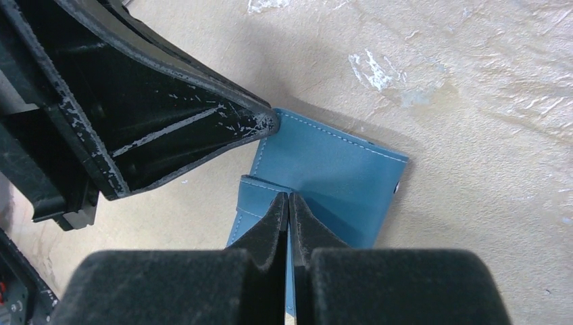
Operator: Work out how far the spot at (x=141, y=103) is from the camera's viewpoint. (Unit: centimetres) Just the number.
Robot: 11.9
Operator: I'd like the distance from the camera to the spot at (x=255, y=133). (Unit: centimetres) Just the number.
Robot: 15.2
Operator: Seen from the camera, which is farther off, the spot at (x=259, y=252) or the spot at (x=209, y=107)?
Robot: spot at (x=209, y=107)
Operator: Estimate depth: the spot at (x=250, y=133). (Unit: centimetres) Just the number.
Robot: 15.1
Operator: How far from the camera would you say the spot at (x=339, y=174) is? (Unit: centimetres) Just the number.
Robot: 14.8
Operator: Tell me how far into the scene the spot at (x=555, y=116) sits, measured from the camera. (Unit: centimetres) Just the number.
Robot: 11.5
